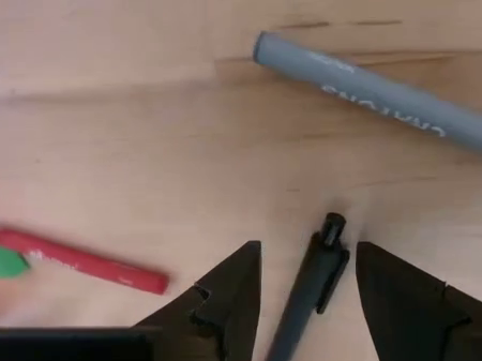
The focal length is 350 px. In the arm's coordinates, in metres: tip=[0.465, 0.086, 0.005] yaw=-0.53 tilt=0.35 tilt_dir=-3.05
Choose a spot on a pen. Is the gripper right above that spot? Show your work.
Pen: pixel (304, 305)
Where the gripper would land: (315, 249)
Offset right in the picture ~ -0.002 m
Offset up in the picture ~ -0.023 m
Picture right, in the arm's axes = (cos(yaw), sin(yaw)) = (cos(-0.53), sin(-0.53)) = (0.863, -0.506)
Picture up, in the arm's axes = (-sin(yaw), cos(yaw)) = (0.506, 0.863)
Move = offset right * picture right + offset up * picture up = -0.002 * (0.863, -0.506) + (-0.023) * (0.506, 0.863) = (-0.013, -0.019) m
Target = tip + move = (0.465, 0.086) + (-0.013, -0.019) = (0.452, 0.067) m
Distance to move = sqrt((-0.013)**2 + (-0.019)**2) = 0.023 m
Lined up (within 0.02 m)? 0.023 >= 0.02, so no
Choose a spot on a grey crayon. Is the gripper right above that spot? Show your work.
Grey crayon: pixel (427, 102)
Where the gripper would land: (315, 249)
Offset right in the picture ~ 0.024 m
Offset up in the picture ~ 0.050 m
Picture right, in the arm's axes = (cos(yaw), sin(yaw)) = (cos(-0.53), sin(-0.53)) = (0.863, -0.506)
Picture up, in the arm's axes = (-sin(yaw), cos(yaw)) = (0.506, 0.863)
Move = offset right * picture right + offset up * picture up = 0.024 * (0.863, -0.506) + 0.050 * (0.506, 0.863) = (0.046, 0.031) m
Target = tip + move = (0.465, 0.086) + (0.046, 0.031) = (0.511, 0.117) m
Distance to move = sqrt(0.046**2 + 0.031**2) = 0.055 m
Lined up (within 0.02 m)? 0.055 >= 0.02, so no
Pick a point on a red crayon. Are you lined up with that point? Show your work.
Red crayon: pixel (80, 260)
Where the gripper would land: (315, 249)
Offset right in the picture ~ -0.097 m
Offset up in the picture ~ -0.026 m
Picture right, in the arm's axes = (cos(yaw), sin(yaw)) = (cos(-0.53), sin(-0.53)) = (0.863, -0.506)
Picture up, in the arm's axes = (-sin(yaw), cos(yaw)) = (0.506, 0.863)
Move = offset right * picture right + offset up * picture up = -0.097 * (0.863, -0.506) + (-0.026) * (0.506, 0.863) = (-0.097, 0.027) m
Target = tip + move = (0.465, 0.086) + (-0.097, 0.027) = (0.368, 0.113) m
Distance to move = sqrt((-0.097)**2 + 0.027**2) = 0.101 m
Lined up (within 0.02 m)? 0.101 >= 0.02, so no
